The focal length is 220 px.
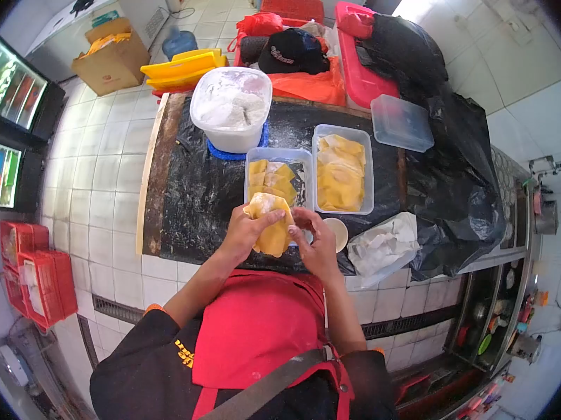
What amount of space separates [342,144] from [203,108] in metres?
0.38

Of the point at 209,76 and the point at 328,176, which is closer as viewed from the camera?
the point at 209,76

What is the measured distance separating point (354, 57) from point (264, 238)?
0.74 metres

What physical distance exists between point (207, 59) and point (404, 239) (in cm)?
92.0

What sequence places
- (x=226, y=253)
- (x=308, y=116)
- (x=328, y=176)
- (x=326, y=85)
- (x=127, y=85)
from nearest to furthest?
1. (x=226, y=253)
2. (x=328, y=176)
3. (x=308, y=116)
4. (x=326, y=85)
5. (x=127, y=85)

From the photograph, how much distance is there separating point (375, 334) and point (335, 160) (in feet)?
5.26

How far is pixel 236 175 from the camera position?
564mm

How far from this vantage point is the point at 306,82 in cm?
66.4

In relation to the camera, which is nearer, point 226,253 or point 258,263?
point 226,253

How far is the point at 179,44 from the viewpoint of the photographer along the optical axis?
1074 millimetres

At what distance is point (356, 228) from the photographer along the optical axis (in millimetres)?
599

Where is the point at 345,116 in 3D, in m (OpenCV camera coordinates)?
(0.208, -0.297, 0.622)

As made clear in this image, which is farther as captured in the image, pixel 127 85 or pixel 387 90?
pixel 127 85

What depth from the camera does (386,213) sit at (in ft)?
1.97

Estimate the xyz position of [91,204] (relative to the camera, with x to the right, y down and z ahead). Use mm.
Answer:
(-1527, -47, 1248)

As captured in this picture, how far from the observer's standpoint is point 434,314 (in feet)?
5.09

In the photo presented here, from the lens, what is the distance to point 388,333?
147.0 centimetres

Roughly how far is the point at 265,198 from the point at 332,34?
97.9cm

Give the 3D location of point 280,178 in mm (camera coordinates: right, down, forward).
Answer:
(0, -84, 565)

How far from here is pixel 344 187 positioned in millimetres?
532

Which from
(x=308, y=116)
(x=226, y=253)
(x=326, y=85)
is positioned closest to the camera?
(x=226, y=253)

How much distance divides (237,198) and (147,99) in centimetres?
154.4

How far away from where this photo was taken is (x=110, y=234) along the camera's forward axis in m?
1.25
